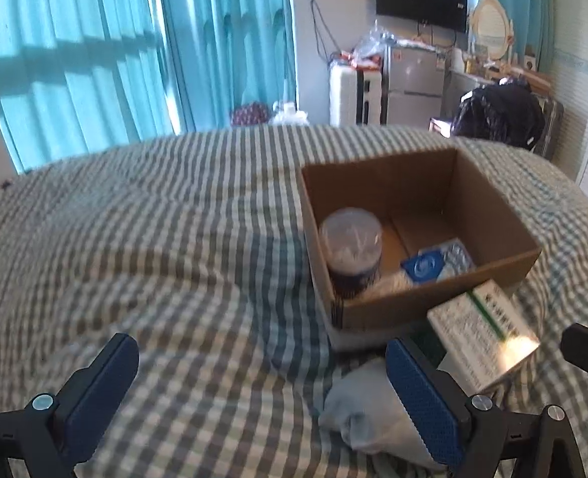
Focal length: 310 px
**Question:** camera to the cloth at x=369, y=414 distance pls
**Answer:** 195 millimeters.

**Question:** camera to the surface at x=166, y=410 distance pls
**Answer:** 185 millimeters.

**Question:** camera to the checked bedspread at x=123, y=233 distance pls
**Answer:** 346 millimeters.

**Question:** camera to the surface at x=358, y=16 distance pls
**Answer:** 1719 millimeters.

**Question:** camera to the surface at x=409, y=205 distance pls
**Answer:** 414 millimeters.

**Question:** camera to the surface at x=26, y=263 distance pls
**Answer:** 347 millimeters.

